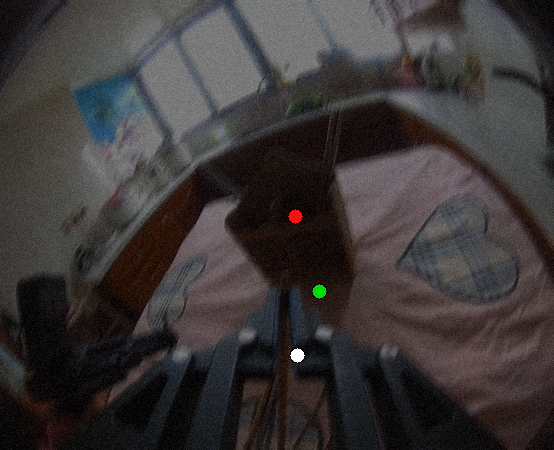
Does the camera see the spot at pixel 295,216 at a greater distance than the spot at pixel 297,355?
Yep
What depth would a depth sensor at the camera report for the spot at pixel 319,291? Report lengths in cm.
Looks like 29.4cm.
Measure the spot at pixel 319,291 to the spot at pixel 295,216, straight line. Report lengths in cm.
Just about 11.1cm.
